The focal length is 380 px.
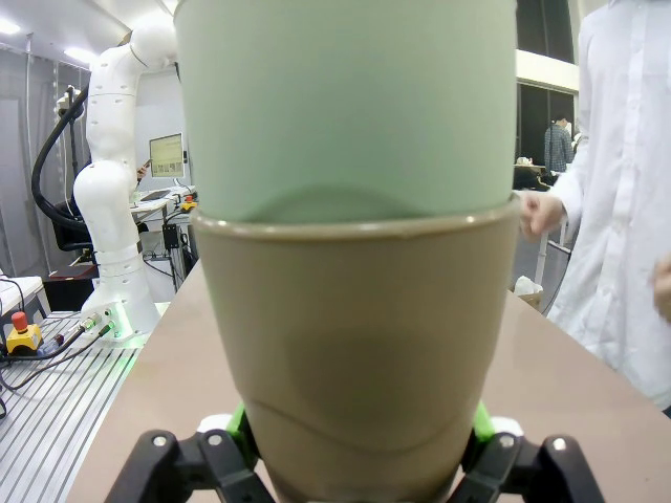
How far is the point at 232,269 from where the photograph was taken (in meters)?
0.064

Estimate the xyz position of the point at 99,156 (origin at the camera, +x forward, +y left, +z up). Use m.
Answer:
(0.663, 0.497, 0.224)

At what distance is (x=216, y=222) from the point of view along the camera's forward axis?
0.209ft

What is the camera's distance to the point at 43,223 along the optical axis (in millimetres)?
3526

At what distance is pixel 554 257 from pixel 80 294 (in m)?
4.228

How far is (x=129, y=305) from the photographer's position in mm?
751

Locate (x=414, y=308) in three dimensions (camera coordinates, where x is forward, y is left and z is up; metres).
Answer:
(0.060, -0.013, -0.007)

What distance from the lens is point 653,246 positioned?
411 mm

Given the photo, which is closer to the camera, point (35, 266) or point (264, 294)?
point (264, 294)

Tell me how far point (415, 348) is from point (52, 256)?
507.6 centimetres

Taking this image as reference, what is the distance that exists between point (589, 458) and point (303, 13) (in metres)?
0.383

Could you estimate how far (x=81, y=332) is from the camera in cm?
67.6

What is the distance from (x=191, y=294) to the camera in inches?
26.32

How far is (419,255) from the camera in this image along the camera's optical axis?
0.057 m

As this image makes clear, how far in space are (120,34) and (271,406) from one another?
498.2 centimetres

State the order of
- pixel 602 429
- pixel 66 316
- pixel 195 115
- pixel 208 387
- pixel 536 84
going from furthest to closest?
pixel 536 84
pixel 66 316
pixel 208 387
pixel 602 429
pixel 195 115

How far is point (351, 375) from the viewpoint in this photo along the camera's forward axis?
0.215 ft

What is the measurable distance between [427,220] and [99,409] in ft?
2.283

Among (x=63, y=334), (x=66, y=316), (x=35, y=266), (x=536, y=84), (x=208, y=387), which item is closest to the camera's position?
(x=208, y=387)

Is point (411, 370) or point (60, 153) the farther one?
point (60, 153)

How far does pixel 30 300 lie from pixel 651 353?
137.2 centimetres

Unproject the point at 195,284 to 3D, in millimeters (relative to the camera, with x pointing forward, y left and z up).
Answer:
(712, 277, -42)

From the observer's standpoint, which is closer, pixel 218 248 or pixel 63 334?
pixel 218 248
